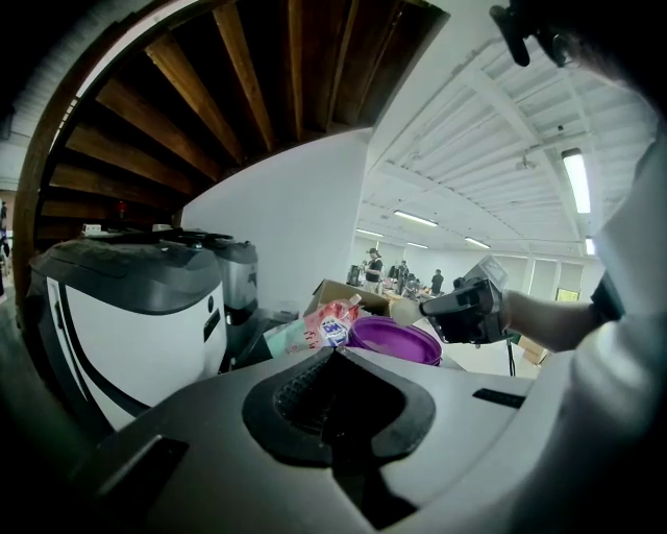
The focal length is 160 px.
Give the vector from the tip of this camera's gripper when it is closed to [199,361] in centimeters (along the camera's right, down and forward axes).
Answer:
(-36.1, 19.6, 20.2)

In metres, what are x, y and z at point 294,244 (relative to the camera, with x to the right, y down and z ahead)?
(-0.333, -0.214, 1.387)

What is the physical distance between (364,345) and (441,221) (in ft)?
14.97

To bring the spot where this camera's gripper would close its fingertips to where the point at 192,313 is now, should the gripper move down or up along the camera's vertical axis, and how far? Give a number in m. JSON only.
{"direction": "down", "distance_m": 0.057}

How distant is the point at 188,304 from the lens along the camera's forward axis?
0.948 ft

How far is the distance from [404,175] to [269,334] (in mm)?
2688

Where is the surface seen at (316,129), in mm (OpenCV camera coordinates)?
(-140, -1279, 1176)

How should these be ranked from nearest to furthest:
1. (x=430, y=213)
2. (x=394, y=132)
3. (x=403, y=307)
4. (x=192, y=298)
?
(x=403, y=307) → (x=192, y=298) → (x=394, y=132) → (x=430, y=213)

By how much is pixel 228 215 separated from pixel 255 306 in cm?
85.2

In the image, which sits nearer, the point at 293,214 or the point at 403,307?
the point at 403,307

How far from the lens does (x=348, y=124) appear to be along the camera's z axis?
1.21 m

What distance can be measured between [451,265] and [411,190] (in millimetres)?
3653

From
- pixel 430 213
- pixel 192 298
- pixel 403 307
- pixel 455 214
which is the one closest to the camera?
pixel 403 307

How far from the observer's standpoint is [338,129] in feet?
3.97

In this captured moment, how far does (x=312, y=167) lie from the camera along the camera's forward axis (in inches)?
50.74

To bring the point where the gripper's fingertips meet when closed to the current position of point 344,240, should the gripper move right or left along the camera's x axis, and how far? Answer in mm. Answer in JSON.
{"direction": "right", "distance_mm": 114}

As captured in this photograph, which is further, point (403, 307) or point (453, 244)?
point (453, 244)

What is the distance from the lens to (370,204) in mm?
3595

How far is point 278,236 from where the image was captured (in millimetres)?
1351

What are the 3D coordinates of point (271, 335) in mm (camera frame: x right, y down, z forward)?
(-140, 157, 340)

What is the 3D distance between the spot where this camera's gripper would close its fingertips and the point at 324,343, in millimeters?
281

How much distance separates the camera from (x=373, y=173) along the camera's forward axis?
2.12 m

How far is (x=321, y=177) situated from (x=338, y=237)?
22.57 inches

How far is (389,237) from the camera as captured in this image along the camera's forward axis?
447.1cm

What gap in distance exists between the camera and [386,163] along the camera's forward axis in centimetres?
201.2

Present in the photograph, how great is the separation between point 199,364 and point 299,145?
165.9 centimetres

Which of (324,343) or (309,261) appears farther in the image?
(309,261)
